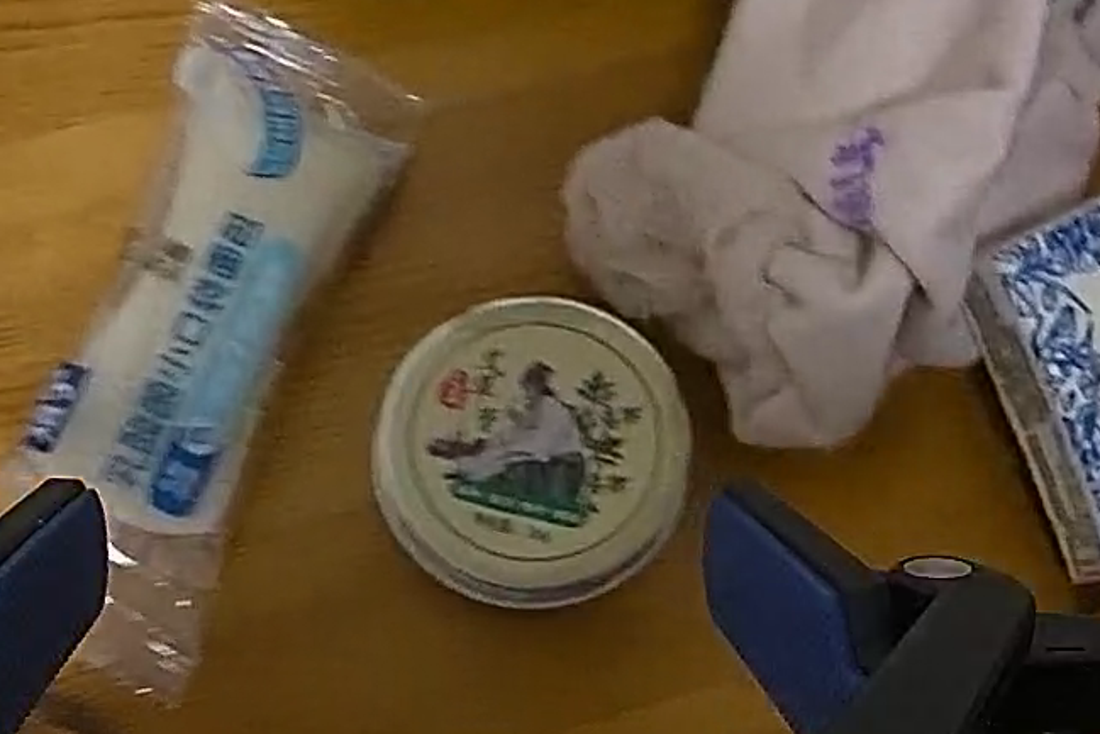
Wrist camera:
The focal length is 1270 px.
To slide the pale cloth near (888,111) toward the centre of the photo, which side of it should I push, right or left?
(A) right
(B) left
A
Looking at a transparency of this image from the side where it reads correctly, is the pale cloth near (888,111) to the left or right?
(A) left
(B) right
B
